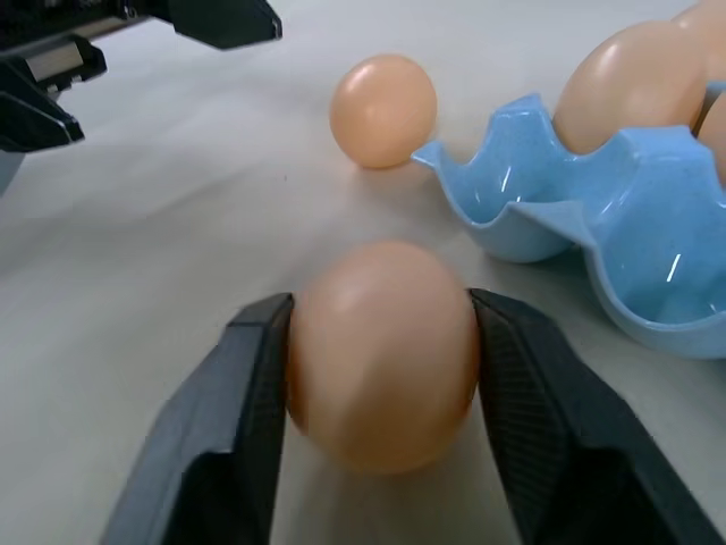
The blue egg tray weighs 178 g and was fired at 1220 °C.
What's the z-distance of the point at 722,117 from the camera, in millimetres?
The depth is 122 millimeters.
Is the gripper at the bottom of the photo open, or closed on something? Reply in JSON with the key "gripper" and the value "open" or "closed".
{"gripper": "closed"}
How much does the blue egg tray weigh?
178 g
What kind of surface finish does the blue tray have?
Smooth and glossy
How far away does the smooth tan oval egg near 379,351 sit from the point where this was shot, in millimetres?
Roughly 80 millimeters from the viewpoint.
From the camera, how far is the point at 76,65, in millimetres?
Estimated at 170 millimeters.
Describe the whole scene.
A dark gripper holds a brown egg above a pale surface. Another brown egg lies on the surface near a shiny light blue egg tray, which has more eggs in it at the right. Part of another dark mechanical device shows at the top left.
